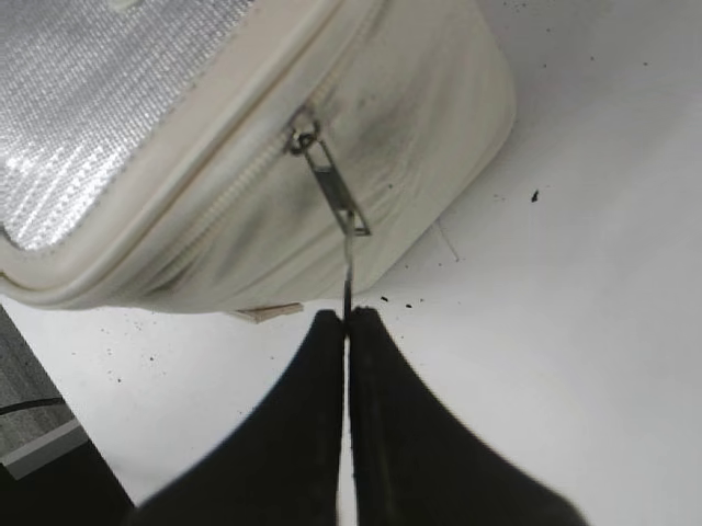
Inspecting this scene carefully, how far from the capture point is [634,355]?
18.7cm

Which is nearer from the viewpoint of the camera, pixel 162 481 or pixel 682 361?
pixel 682 361

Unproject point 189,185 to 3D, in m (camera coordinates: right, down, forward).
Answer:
(-0.031, -0.011, 0.102)

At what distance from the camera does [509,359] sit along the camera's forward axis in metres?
0.20

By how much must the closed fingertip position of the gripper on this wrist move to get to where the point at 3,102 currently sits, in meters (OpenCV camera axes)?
(-0.078, -0.057, 0.001)

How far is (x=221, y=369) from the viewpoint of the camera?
0.826 ft

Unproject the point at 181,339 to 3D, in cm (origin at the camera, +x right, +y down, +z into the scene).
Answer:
(-8.4, 4.7, 26.3)

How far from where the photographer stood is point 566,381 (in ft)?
0.64

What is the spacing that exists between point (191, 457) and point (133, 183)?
0.19 meters

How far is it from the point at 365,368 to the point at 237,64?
0.195 feet

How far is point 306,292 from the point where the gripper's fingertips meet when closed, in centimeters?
5.1

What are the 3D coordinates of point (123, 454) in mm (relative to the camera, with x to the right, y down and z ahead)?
(-114, 105, 269)

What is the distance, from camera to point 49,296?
10.9 cm

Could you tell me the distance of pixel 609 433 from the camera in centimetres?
18.8

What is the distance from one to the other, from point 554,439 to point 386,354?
128 millimetres

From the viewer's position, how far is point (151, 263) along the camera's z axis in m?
0.11

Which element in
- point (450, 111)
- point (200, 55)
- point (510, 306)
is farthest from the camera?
point (510, 306)

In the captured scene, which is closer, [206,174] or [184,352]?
[206,174]

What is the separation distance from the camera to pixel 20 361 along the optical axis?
117.6 cm

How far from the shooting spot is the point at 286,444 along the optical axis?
0.07m

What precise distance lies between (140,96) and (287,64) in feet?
0.10

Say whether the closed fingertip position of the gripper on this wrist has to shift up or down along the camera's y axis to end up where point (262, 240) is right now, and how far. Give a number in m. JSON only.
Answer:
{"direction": "up", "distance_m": 0.026}

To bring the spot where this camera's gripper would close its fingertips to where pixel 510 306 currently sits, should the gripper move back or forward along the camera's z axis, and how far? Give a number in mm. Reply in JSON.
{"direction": "forward", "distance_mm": 84}

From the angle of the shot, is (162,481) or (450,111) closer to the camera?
(450,111)

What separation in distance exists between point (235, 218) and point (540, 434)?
0.14m

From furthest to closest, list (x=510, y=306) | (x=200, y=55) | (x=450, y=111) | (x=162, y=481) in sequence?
(x=162, y=481)
(x=510, y=306)
(x=450, y=111)
(x=200, y=55)

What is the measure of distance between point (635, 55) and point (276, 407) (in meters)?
0.19
